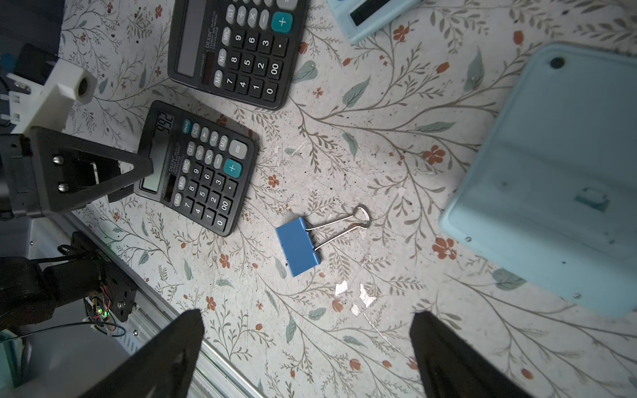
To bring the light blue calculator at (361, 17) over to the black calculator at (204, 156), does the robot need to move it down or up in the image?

Down

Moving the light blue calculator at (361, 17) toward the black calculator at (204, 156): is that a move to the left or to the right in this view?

Left

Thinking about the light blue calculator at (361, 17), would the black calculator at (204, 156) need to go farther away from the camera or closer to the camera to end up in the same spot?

Closer

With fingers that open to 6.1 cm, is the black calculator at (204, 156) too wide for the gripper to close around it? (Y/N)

Y

